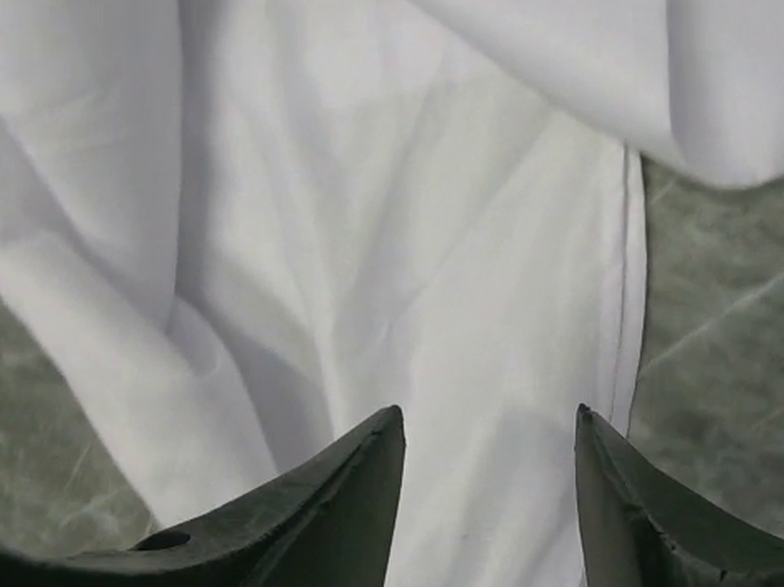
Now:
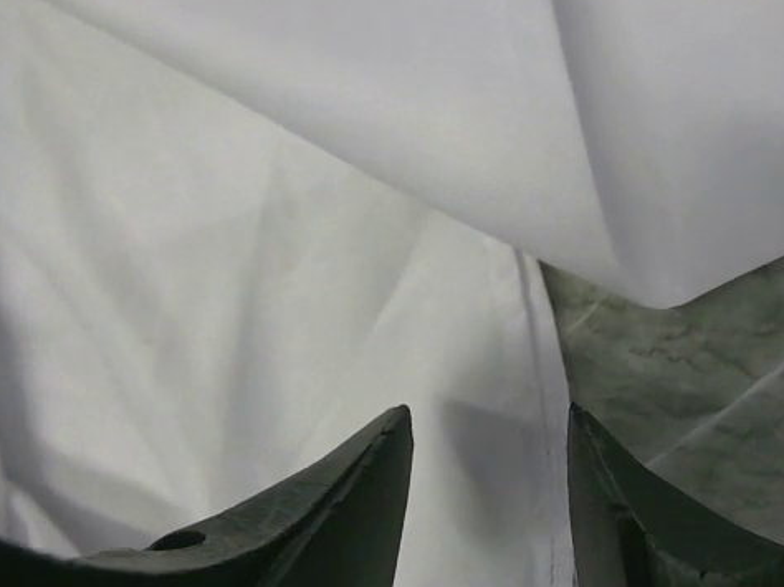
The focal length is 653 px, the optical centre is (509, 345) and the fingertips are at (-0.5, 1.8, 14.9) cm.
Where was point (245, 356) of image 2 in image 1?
[388, 209]
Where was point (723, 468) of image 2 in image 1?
[765, 336]
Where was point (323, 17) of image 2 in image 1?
out of view
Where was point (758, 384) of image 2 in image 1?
out of view
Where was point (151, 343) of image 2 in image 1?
[320, 185]
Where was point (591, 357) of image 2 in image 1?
[662, 230]
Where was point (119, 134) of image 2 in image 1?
[332, 18]
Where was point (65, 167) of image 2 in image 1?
[284, 40]
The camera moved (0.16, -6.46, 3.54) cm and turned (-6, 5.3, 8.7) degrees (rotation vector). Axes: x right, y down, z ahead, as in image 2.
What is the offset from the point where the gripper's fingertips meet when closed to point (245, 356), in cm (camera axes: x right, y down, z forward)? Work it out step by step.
Match in image 1: (388, 209)
Lens distortion: small
Without the rotation = (388, 209) rotated by (6, -5.3, -8.7) degrees = (295, 158)
Shift in y = 158 − 356 = -198 px
Pixels from centre = 158 − 345 = -187 px
Depth = (focal length × move down − pixels from centre × move ahead) ÷ shift = (653 × (-6.46) − (-187) × 3.54) ÷ (-198) = (-4218.38 − (-661.98)) ÷ (-198) = -3556.4 ÷ (-198) = 18.0 cm
Right of the camera = (x − centre x) × depth ÷ focal length = (245 − 509) × 18.0 ÷ 653 = -7.3 cm
Down from the camera = (y − centre y) × depth ÷ focal length = (356 − 345) × 18.0 ÷ 653 = 0.3 cm
Offset = (right, down, depth) − fingertips = (-7.3, 0.3, 18.0) − (-0.5, 1.8, 14.9) = (-6.8, -1.5, 3.1) cm
Is that point where the fingertips would close? no
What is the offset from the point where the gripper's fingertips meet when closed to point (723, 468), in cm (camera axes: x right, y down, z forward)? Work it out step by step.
Match in image 1: (765, 336)
Lens distortion: small
Without the rotation = (765, 336) rotated by (6, -5.3, -8.7) degrees = (691, 235)
Shift in y = 235 − 468 = -233 px
Pixels from centre = 235 − 345 = -110 px
Depth = (focal length × move down − pixels from centre × move ahead) ÷ shift = (653 × (-6.46) − (-110) × 3.54) ÷ (-233) = (-4218.38 − (-389.4)) ÷ (-233) = -3828.98 ÷ (-233) = 16.4 cm
Right of the camera = (x − centre x) × depth ÷ focal length = (723 − 509) × 16.4 ÷ 653 = 5.4 cm
Down from the camera = (y − centre y) × depth ÷ focal length = (468 − 345) × 16.4 ÷ 653 = 3.1 cm
Offset = (right, down, depth) − fingertips = (5.4, 3.1, 16.4) − (-0.5, 1.8, 14.9) = (5.9, 1.3, 1.5) cm
Is that point where the fingertips would close? no
